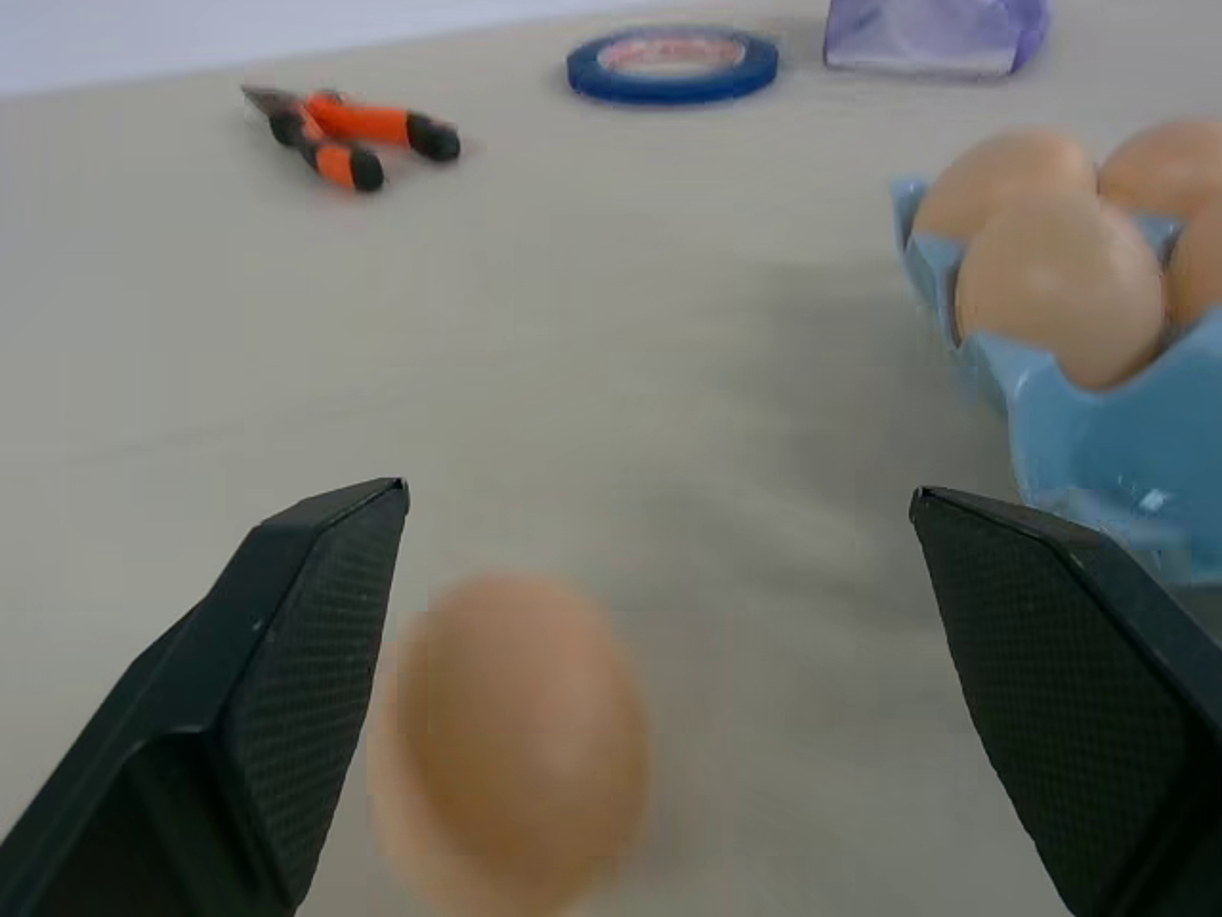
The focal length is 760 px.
### Measured side to side, is the egg at <1062, 277> larger than 1 in?
[A] Yes
[B] No
A

